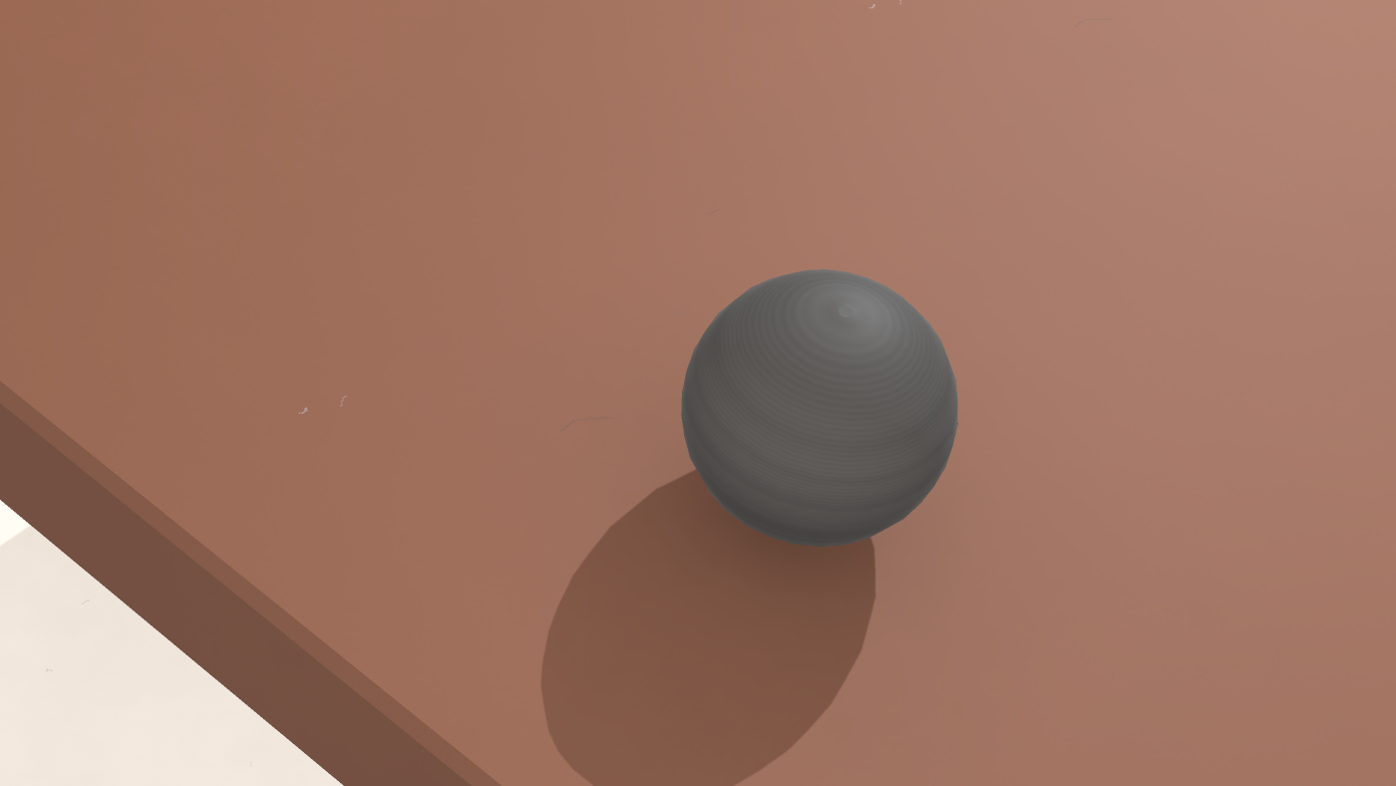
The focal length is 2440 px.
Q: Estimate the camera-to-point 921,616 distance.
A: ~0.381 m
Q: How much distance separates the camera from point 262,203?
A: ~0.421 m
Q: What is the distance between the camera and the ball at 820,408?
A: ~0.357 m
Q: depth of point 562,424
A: ~0.397 m
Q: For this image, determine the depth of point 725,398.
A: ~0.363 m
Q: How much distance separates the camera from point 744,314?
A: ~0.367 m
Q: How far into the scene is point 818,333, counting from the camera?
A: ~0.360 m
